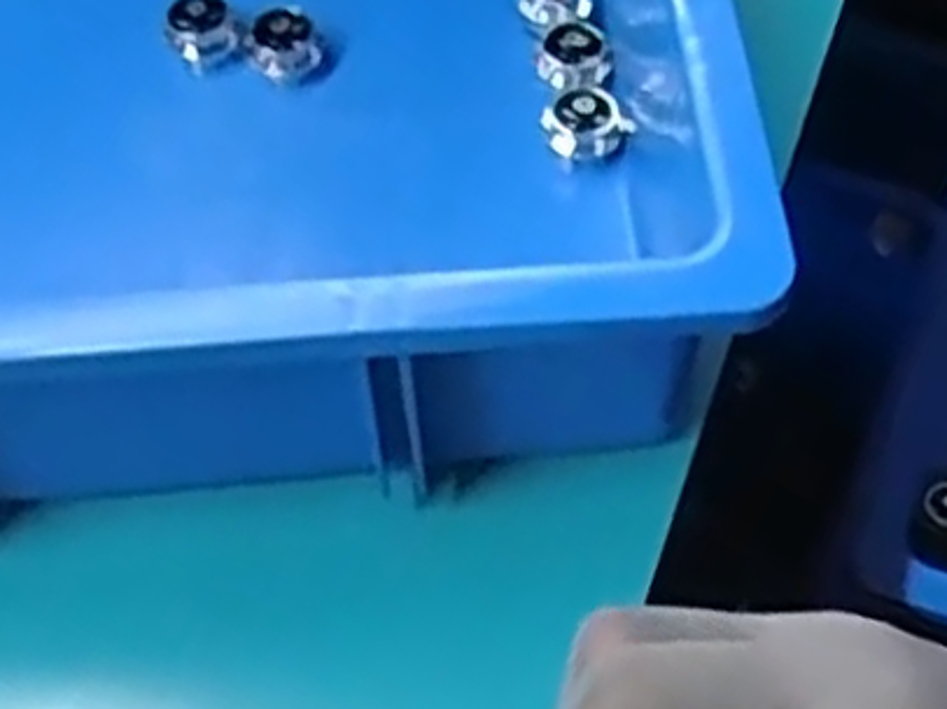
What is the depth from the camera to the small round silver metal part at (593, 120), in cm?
48.2
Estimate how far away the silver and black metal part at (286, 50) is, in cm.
49.2
